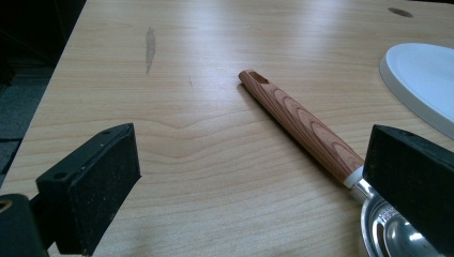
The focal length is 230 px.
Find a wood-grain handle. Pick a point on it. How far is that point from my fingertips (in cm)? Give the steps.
Where the fingertips would meet: pixel (247, 132), depth ≈ 11.2 cm
Wood-grain handle: pixel (330, 150), depth ≈ 14.1 cm
Forward = object depth - fingertip depth = 14.1 - 11.2 = 2.9 cm
Right of the fingertips ≈ 5.3 cm
Down from the fingertips ≈ 1.1 cm
Total distance = √(forward² + right² + down²) = √(2.9² + 5.3² + 1.1²) = 6.1 cm
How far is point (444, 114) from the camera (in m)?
0.198
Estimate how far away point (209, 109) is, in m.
0.177
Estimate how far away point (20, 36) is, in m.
1.015
